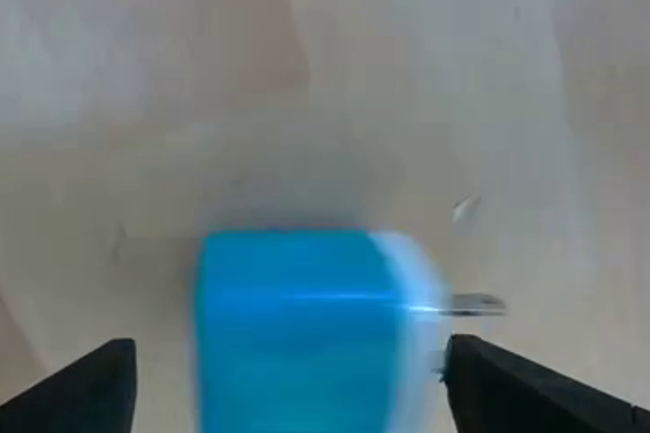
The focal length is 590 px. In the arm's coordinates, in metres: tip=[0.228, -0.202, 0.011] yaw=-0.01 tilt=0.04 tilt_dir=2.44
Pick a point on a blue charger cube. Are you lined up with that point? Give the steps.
Blue charger cube: at (295, 338)
Where the gripper would land: (307, 372)
Offset right in the picture ~ -0.003 m
Offset up in the picture ~ 0.011 m
Picture right, in the arm's axes = (cos(yaw), sin(yaw)) = (cos(-0.01), sin(-0.01)) = (1.000, -0.010)
Picture up, in the arm's axes = (-sin(yaw), cos(yaw)) = (0.010, 1.000)
Move = offset right * picture right + offset up * picture up = -0.003 * (1.000, -0.010) + 0.011 * (0.010, 1.000) = (-0.003, 0.011) m
New position = tip + move = (0.228, -0.202) + (-0.003, 0.011) = (0.225, -0.191) m
Length of the move = sqrt((-0.003)**2 + 0.011**2) = 0.011 m
Lined up (within 0.02 m)? 0.011 < 0.02, so yes
